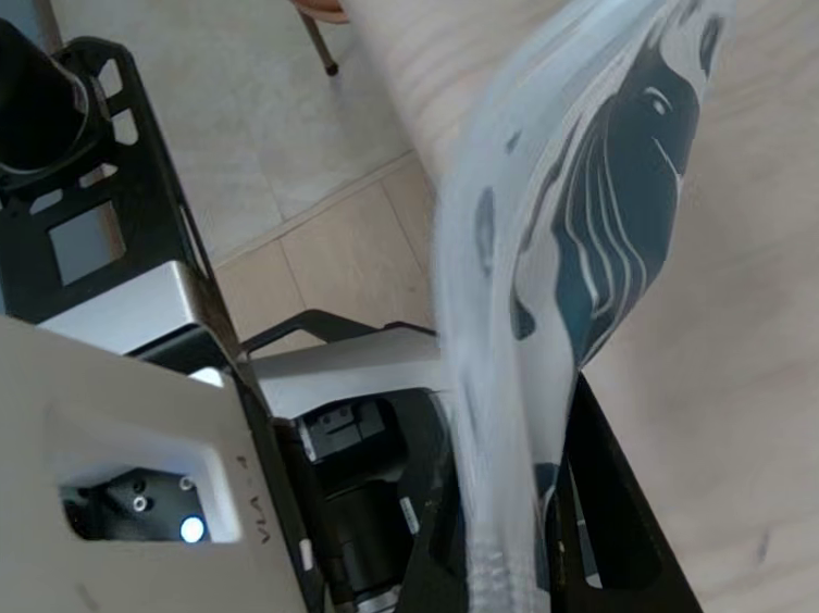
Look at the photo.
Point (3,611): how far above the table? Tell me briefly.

Measured up from the table, point (3,611) is at 2.3 inches.

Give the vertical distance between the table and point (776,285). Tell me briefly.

Relative to the table, the height of point (776,285) is 0.0 inches.

